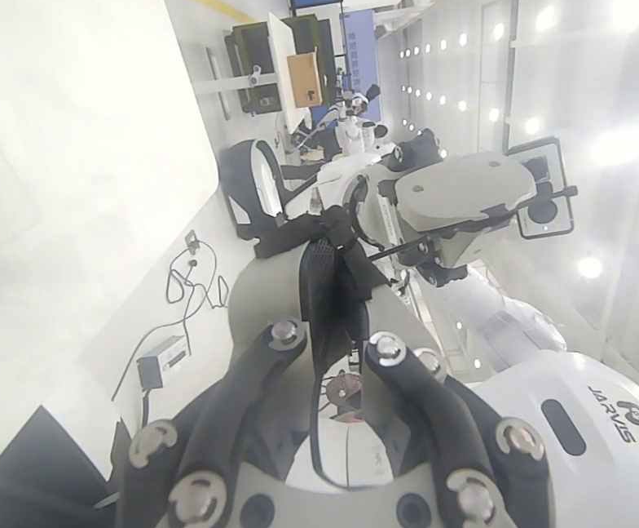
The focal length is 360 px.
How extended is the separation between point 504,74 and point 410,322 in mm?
6840

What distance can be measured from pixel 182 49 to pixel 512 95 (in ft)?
16.485

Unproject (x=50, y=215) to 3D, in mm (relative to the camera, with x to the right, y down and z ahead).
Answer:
(-240, -45, 346)

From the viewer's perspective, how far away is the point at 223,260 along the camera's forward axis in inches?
95.91

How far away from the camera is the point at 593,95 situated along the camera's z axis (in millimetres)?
3995

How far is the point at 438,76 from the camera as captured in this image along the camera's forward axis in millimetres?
6646

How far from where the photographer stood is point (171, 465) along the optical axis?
0.242ft

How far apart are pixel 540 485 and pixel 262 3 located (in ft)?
18.034

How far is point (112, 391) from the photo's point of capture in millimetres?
1377

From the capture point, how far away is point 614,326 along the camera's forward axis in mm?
4244

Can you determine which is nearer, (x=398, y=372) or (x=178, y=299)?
(x=398, y=372)

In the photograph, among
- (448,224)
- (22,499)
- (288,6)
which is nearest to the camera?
(448,224)

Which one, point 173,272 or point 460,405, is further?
point 173,272

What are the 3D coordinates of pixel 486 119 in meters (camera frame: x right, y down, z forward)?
(2.888, -2.487, 5.962)

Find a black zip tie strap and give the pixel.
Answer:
(315, 414)

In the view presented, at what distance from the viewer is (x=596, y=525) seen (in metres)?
0.343

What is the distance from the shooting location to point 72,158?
14.93 inches

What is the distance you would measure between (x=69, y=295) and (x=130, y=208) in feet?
0.467
